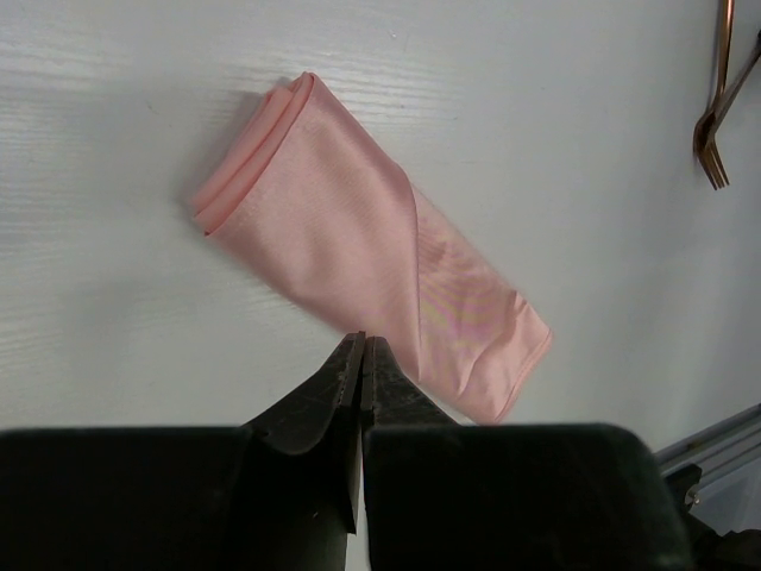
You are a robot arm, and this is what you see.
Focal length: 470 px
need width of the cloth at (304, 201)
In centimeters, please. approx. 9.1 cm
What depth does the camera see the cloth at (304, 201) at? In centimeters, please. approx. 21.4 cm
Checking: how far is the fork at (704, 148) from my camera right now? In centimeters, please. approx. 38.1 cm
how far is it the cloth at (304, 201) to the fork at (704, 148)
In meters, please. approx. 0.354 m
